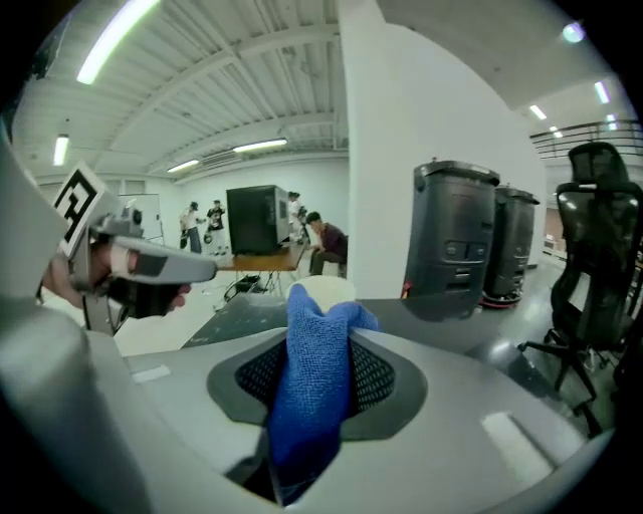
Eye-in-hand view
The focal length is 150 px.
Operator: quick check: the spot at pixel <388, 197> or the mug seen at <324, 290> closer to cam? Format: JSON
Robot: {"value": "mug seen at <324, 290>"}
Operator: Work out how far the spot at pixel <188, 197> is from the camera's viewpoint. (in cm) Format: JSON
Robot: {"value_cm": 374}
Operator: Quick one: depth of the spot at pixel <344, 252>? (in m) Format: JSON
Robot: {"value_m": 2.06}
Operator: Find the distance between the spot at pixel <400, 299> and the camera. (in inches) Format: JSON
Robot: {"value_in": 11}
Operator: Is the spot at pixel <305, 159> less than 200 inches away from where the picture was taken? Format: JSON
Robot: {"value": true}
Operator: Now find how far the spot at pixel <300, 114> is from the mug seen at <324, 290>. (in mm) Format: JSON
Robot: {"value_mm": 3207}
